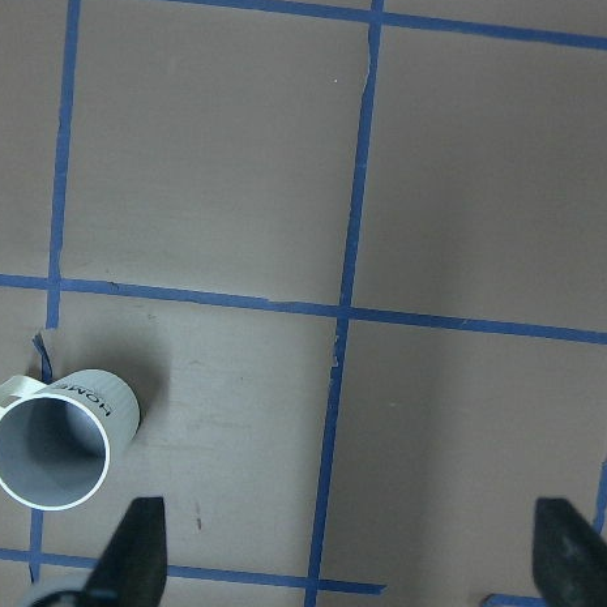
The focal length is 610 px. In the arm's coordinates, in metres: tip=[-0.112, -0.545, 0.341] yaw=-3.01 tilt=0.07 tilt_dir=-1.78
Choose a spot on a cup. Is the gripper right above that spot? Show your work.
Cup: pixel (55, 436)
Where the gripper would land: (307, 345)
Error right in the image ≈ -0.210 m
Error up in the image ≈ -0.069 m
Image right, in the arm's axes = (cos(yaw), sin(yaw)) = (cos(-3.01), sin(-3.01)) = (-0.991, -0.131)
Image up, in the arm's axes = (-sin(yaw), cos(yaw)) = (0.131, -0.991)
Move = error right × image right + error up × image up = -0.210 × (-0.991, -0.131) + (-0.069) × (0.131, -0.991) = (0.199, 0.096) m
Target = tip + move = (-0.112, -0.545) + (0.199, 0.096) = (0.087, -0.449) m
Length of the move = √(0.199² + 0.096²) = 0.221 m
Lined up (within 0.02 m)? 0.221 ≥ 0.02, so no
